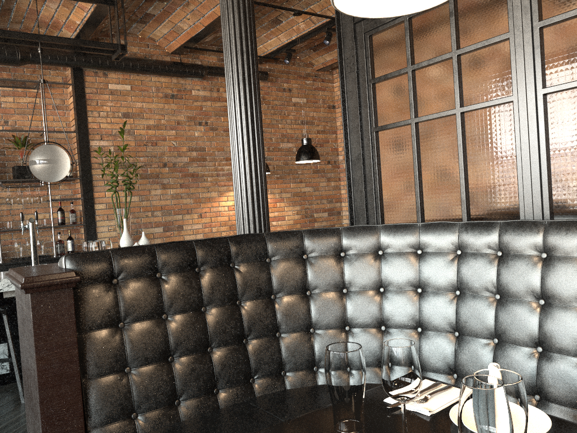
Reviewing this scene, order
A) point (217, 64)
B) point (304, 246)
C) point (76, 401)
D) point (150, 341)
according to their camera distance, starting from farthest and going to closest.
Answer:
point (217, 64) → point (304, 246) → point (150, 341) → point (76, 401)

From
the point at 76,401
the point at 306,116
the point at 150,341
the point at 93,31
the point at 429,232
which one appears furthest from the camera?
the point at 306,116

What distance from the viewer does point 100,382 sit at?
1877 mm

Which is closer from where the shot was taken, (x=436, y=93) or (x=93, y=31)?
(x=436, y=93)

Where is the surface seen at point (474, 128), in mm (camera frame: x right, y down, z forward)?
(967, -455, 2594)

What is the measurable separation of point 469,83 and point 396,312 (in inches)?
49.5

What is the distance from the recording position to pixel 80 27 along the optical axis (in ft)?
18.6

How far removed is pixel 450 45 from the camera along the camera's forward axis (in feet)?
8.78

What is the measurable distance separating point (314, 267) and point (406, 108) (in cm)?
120

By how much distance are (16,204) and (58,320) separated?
488cm

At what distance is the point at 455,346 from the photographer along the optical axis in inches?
83.2

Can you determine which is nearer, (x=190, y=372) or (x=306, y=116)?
(x=190, y=372)

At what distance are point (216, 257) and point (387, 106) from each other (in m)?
1.52

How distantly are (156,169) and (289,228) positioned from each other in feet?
7.57

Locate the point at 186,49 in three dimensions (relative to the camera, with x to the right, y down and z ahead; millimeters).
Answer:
(-1370, -2231, 6694)

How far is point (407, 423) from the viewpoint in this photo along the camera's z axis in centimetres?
128

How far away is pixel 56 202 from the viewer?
6.34 m

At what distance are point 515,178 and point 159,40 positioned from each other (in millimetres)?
5504

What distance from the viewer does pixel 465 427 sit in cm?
87

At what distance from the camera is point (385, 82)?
308cm

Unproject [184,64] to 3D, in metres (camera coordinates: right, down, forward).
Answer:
(-1.39, -2.03, 6.68)

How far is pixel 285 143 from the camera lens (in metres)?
7.89

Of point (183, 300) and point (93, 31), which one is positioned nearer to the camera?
point (183, 300)
